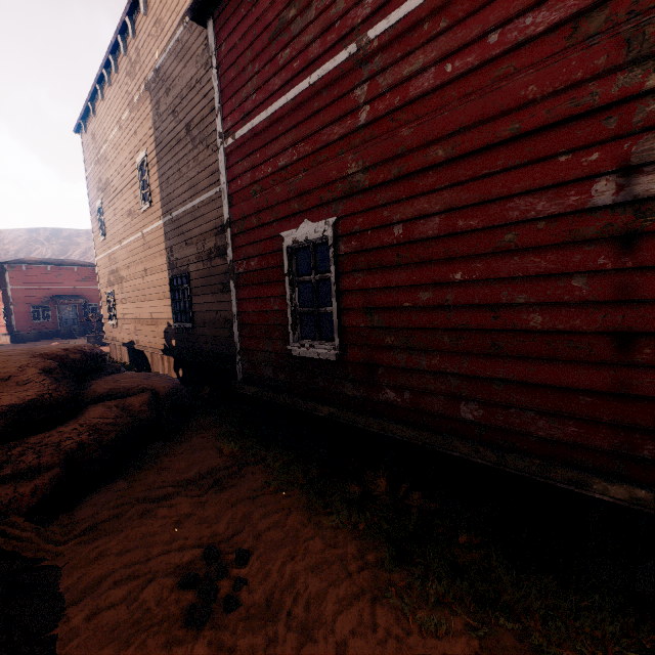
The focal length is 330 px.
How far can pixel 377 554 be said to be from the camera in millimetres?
3057

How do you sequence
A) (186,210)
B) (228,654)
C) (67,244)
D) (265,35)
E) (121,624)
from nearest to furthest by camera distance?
(228,654)
(121,624)
(265,35)
(186,210)
(67,244)

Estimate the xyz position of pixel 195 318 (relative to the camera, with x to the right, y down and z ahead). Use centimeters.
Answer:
(-360, -24, 895)

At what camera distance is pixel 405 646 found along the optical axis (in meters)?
2.26

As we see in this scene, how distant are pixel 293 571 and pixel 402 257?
3105 mm

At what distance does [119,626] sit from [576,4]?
18.2 ft

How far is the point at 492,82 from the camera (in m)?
2.61

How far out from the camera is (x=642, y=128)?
2045mm

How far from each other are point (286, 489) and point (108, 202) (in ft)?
48.2

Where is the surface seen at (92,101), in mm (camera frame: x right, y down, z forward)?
(-9755, -9372, 13602)

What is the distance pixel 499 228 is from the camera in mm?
2678

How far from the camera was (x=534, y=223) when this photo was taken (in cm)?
251

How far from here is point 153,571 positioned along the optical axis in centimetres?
302

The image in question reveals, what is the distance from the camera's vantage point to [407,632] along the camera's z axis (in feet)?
7.73

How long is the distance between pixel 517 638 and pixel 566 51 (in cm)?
409

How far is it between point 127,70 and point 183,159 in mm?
5259

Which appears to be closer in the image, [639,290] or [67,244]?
[639,290]

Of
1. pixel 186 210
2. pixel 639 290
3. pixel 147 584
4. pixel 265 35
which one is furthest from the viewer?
pixel 186 210

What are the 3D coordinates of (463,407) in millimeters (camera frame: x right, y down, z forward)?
(1261, 747, 3045)

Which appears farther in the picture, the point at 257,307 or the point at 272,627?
the point at 257,307

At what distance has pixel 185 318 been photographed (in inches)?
377

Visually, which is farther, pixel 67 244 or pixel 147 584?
pixel 67 244

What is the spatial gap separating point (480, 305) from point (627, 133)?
4.65ft
